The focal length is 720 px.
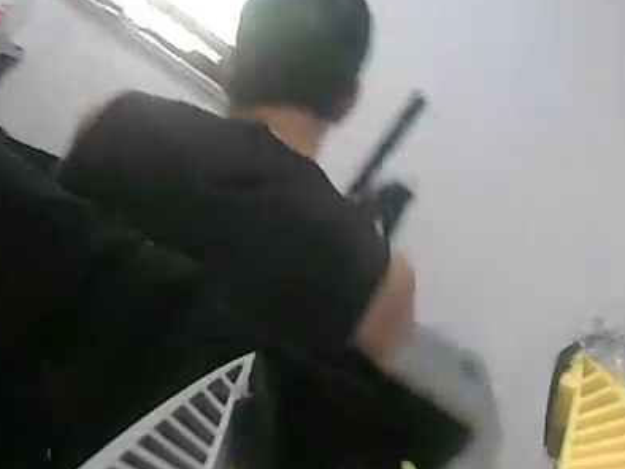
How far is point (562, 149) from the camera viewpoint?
5.198 feet

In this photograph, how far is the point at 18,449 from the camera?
1.997ft

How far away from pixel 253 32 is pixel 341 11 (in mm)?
101

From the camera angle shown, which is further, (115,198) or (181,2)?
(181,2)

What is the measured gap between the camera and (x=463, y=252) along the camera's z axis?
1.660 metres

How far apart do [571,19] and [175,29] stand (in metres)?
0.876

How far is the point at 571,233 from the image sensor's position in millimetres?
1607

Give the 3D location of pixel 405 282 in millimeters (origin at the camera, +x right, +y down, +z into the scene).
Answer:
(100, 52, 768)

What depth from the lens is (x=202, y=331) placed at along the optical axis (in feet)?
1.725

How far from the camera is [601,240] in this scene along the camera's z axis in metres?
1.593

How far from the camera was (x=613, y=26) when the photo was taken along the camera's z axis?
1.535 meters

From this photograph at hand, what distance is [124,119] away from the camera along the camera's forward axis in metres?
0.720

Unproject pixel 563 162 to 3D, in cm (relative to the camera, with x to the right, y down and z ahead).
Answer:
(55.9, -16.1, 158.7)

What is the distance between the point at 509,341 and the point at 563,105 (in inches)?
21.88

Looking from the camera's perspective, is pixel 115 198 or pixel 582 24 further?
pixel 582 24

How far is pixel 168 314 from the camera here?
51.9cm

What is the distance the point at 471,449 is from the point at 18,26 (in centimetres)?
147.9

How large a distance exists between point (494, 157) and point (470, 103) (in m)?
0.133

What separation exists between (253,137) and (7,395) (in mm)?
328

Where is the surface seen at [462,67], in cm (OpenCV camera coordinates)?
(33.4, -37.3, 159.7)
